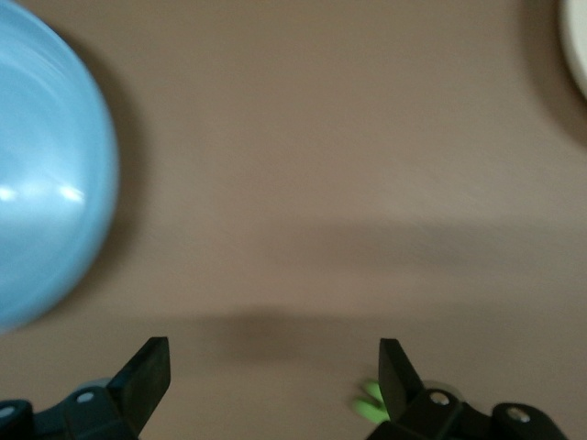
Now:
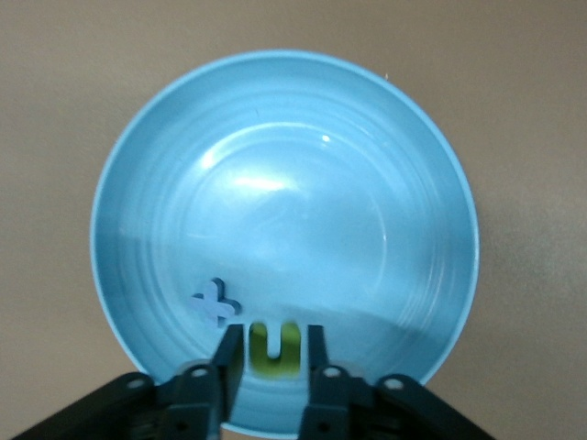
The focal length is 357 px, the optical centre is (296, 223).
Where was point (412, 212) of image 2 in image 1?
[63, 100]
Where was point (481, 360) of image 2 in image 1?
[178, 215]
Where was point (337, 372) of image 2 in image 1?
on the gripper
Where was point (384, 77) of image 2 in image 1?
out of view
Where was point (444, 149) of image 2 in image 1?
[46, 30]
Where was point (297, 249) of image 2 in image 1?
out of view
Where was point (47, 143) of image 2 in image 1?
out of view
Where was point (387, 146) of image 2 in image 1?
[18, 48]
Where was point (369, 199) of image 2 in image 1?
[27, 100]
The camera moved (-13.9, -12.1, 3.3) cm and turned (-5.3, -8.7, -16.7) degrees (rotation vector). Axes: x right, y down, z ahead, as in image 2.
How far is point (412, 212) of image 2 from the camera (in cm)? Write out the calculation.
Same point in image 1: (63, 100)
Lens distortion: small
Corrected for the turn = (63, 100) rotated by (5.3, 8.7, 16.7) degrees = (172, 20)
Disparity in x = 172 - 412 = -240 px
Pixels from centre = 172 - 296 = -124 px
Depth = (focal length * move right - pixels from centre * move ahead) / disparity = (357 * (-13.9) - (-124) * 3.3) / (-240) = (-4962.3 - (-409.2)) / (-240) = -4553.1 / (-240) = 19.0 cm
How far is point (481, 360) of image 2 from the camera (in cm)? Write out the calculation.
Same point in image 1: (178, 215)
Lens distortion: small
Corrected for the turn = (178, 215) rotated by (5.3, 8.7, 16.7) degrees = (246, 158)
Disparity in x = 246 - 481 = -235 px
Pixels from centre = 246 - 296 = -50 px
Depth = (focal length * move right - pixels from centre * move ahead) / disparity = (357 * (-13.9) - (-50) * 3.3) / (-235) = (-4962.3 - (-165)) / (-235) = -4797.3 / (-235) = 20.4 cm
